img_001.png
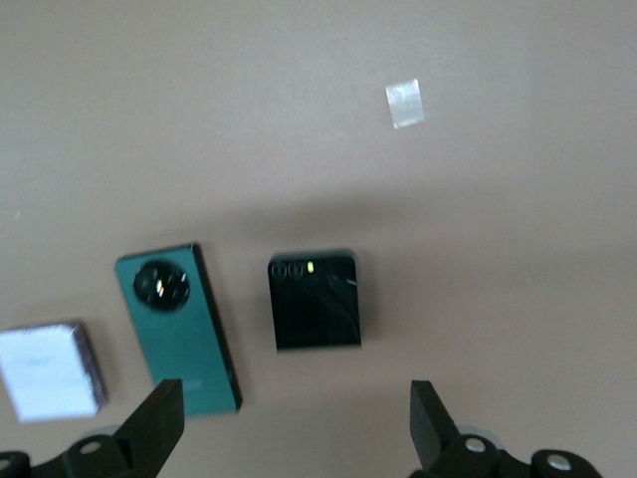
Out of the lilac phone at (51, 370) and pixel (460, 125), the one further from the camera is the lilac phone at (51, 370).
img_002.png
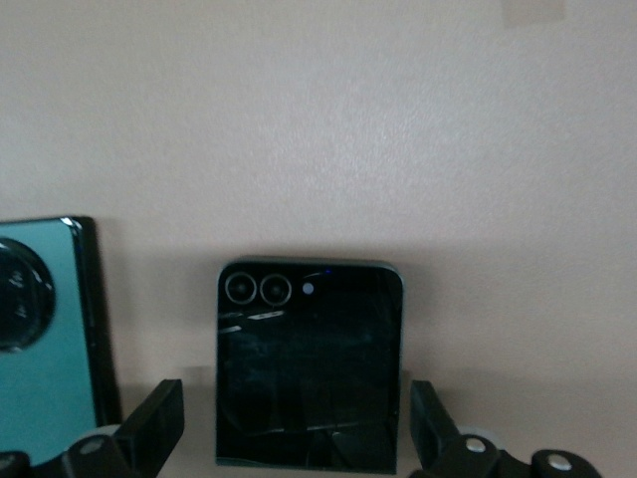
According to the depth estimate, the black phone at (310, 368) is 0.147 m from the camera.
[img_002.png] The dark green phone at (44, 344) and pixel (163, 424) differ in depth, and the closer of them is pixel (163, 424).
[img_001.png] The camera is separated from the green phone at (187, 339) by 0.329 m.
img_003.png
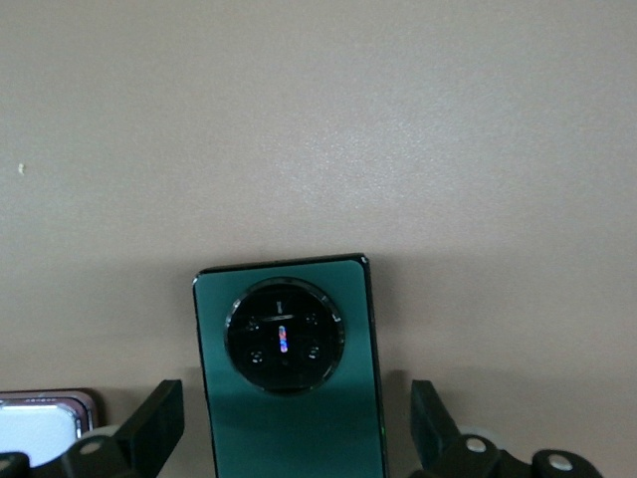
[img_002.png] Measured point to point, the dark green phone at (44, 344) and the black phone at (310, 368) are 0.108 m apart.
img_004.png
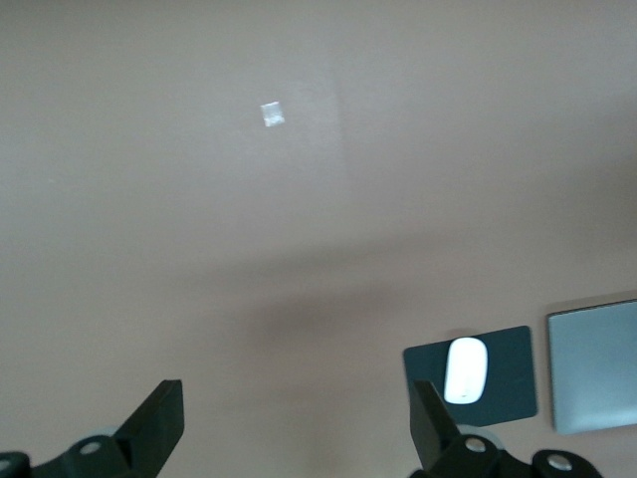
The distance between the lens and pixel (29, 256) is 0.562 m.
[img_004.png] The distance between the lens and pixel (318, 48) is 0.520 m.
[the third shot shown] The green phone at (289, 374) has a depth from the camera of 0.149 m.
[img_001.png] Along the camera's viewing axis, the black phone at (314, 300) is 0.311 m out.
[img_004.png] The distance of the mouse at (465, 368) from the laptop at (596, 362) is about 0.220 m.
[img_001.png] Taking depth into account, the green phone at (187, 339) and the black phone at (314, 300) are 0.116 m apart.
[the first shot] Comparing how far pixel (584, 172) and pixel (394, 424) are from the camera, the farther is pixel (394, 424).
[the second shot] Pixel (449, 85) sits 0.148 m from the camera.
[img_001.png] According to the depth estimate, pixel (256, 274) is 0.325 m from the camera.
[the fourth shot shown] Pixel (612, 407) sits 0.630 m from the camera.
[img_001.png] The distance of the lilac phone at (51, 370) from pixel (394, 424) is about 0.310 m.
